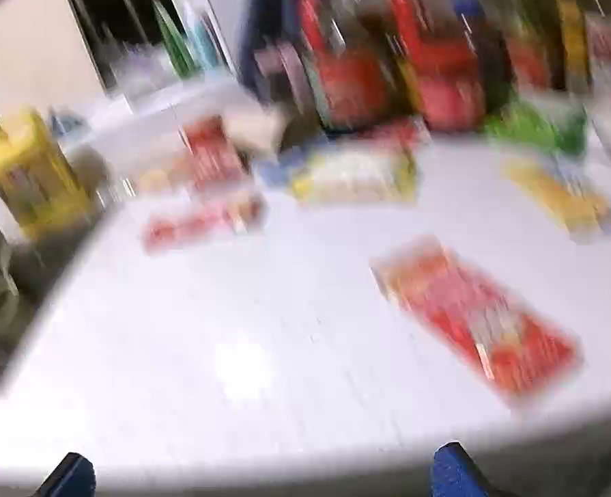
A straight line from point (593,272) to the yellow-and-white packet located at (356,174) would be 246 millimetres long.
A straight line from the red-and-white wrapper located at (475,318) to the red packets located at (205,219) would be 306 millimetres long.
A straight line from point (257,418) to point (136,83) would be 666 millimetres long.
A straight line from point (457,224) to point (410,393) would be 170 millimetres long.
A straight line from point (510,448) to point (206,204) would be 411 millimetres long.
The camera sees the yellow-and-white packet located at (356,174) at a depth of 421 millimetres.
